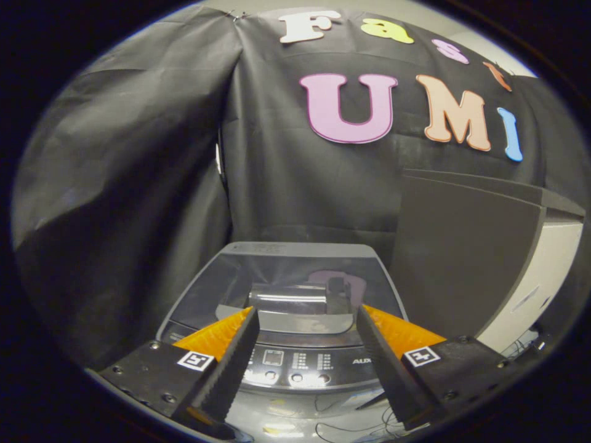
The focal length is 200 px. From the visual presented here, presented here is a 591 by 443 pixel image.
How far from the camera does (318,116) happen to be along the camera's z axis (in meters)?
0.429

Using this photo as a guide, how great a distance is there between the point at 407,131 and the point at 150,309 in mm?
784

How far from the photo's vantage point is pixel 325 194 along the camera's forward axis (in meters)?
0.497

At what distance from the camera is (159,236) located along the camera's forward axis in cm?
39.3

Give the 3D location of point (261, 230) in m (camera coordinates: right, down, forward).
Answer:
(-0.098, 0.029, 0.584)

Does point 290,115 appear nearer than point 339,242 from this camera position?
Yes

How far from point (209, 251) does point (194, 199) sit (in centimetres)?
17.4

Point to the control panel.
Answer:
(294, 366)

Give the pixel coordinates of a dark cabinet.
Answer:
[466, 252]

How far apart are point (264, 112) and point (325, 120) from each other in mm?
161

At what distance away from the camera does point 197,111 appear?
0.396 meters

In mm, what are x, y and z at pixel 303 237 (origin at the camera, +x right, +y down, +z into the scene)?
(23, 52, 563)

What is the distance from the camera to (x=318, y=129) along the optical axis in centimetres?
44.1

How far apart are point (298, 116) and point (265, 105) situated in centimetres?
9.9

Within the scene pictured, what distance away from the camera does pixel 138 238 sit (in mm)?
325

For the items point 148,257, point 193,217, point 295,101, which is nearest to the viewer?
point 148,257

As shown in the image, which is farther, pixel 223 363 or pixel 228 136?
pixel 228 136

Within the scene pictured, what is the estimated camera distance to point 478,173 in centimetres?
39.4

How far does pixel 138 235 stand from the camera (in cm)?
32.5
